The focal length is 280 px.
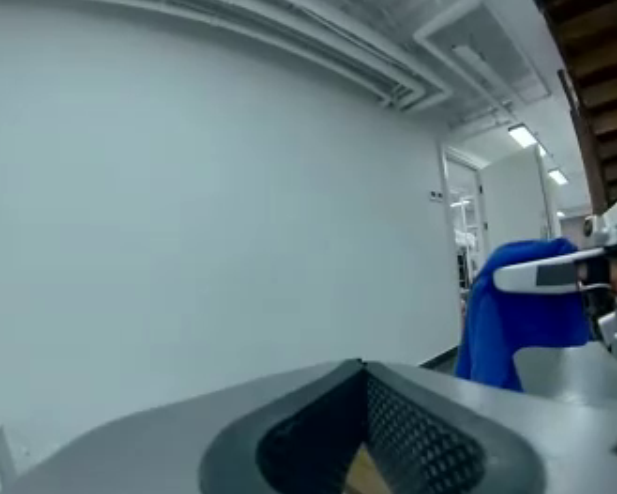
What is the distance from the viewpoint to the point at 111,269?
114.3cm

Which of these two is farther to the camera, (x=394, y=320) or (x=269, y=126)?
(x=394, y=320)

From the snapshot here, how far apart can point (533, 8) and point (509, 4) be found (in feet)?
0.620

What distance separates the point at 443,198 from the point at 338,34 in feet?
5.754

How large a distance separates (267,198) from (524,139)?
3.279 m

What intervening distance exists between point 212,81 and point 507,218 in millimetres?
3133

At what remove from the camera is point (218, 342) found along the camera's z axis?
4.397ft

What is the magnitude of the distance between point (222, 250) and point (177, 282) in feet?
0.855

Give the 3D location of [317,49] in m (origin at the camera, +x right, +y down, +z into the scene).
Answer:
(0.024, -1.385, 1.742)

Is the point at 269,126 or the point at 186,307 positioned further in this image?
the point at 269,126

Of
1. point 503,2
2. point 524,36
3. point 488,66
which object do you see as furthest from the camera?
point 488,66

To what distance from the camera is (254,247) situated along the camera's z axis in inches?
58.82

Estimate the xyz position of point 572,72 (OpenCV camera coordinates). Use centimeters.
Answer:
(187.1, -126.6, 128.0)

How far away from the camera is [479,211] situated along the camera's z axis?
10.241 feet

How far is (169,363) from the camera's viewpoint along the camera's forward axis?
1.213 m

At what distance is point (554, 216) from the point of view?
219.5 cm

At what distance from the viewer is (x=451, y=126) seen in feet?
9.211

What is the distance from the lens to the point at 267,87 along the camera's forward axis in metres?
1.633

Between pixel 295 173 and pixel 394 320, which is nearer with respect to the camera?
pixel 295 173

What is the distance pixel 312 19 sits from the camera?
4.549 ft

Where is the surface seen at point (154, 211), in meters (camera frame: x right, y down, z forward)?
(-0.713, -0.155, 1.263)

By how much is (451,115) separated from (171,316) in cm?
319.8

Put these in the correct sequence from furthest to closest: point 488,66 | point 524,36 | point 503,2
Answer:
point 488,66 → point 524,36 → point 503,2
